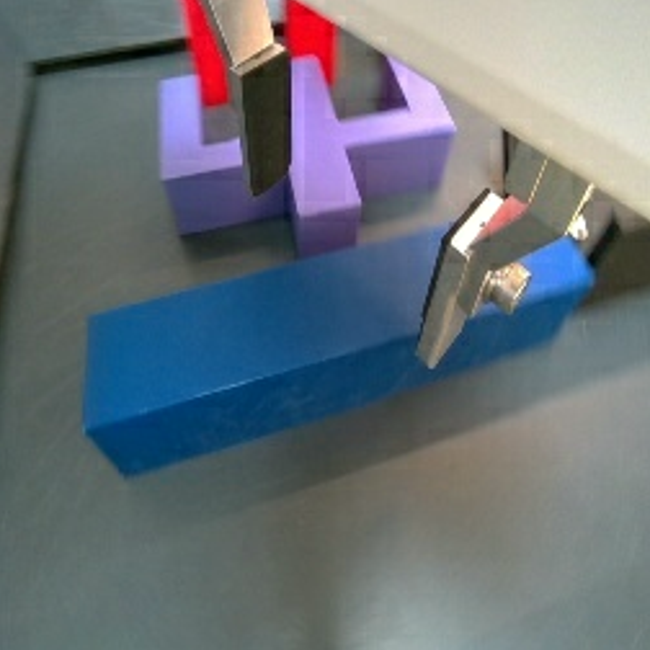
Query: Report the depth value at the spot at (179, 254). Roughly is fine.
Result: 215 mm
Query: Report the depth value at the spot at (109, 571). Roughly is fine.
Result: 147 mm
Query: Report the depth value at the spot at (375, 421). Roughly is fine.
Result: 176 mm
